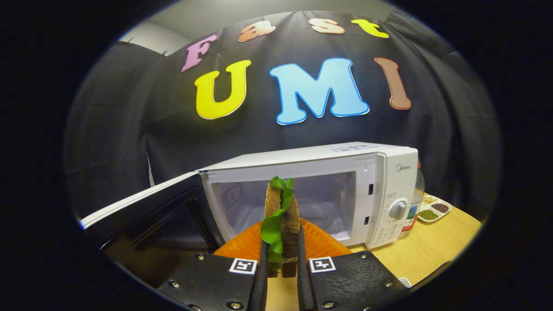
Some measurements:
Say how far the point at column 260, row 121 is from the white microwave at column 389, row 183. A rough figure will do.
48 cm
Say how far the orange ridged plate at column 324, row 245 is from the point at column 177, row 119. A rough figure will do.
81 cm
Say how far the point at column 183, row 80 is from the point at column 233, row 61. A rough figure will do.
32 cm
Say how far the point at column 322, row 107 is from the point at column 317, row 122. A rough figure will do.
7 cm
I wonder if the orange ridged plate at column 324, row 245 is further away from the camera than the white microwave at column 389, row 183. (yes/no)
no
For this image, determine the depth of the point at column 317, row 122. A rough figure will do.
50 cm
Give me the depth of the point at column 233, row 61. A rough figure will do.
56 cm
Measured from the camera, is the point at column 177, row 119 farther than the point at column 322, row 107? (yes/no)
yes
